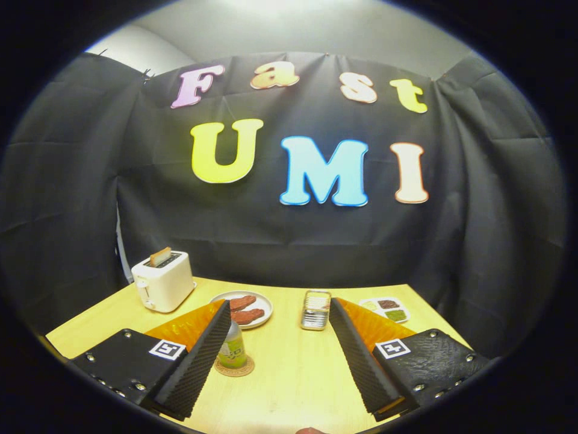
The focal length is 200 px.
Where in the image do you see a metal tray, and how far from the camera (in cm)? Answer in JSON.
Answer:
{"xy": [315, 310], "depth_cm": 46.0}

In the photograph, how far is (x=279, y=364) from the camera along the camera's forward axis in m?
0.301

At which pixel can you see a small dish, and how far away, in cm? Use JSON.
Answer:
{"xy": [388, 308], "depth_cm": 48.4}

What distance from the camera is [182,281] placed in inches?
21.90

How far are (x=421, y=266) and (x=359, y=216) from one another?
412mm

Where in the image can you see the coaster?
(239, 372)

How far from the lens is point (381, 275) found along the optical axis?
726mm

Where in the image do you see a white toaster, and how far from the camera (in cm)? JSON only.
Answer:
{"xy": [163, 281], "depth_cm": 46.0}

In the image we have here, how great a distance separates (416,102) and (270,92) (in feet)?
2.378

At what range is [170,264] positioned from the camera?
1.662 feet

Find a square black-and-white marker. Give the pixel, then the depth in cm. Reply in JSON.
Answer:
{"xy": [167, 349], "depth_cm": 5.6}

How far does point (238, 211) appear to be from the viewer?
2.470 feet

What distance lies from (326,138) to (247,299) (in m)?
0.706

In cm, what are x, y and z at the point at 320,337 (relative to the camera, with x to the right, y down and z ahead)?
(8.1, 33.7, 39.3)

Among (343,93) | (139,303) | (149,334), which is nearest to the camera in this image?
(149,334)

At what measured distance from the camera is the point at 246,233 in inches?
29.75

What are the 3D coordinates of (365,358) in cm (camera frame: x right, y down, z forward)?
(3.6, 7.3, 6.2)

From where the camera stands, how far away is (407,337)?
6.7 centimetres

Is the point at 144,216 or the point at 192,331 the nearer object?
the point at 192,331

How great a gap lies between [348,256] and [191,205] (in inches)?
27.28

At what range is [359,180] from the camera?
0.696m

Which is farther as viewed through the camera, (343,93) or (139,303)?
(343,93)
